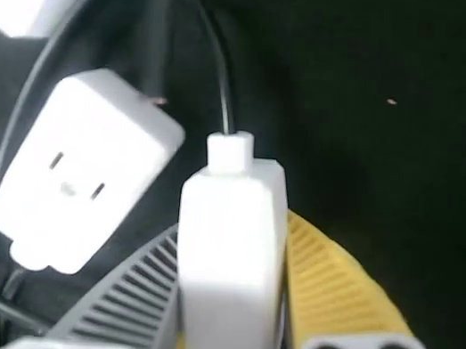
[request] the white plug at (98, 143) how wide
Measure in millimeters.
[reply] 29mm
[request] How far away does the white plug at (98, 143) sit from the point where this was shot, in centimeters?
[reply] 9.4cm
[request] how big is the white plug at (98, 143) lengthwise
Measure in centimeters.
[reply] 5.6cm
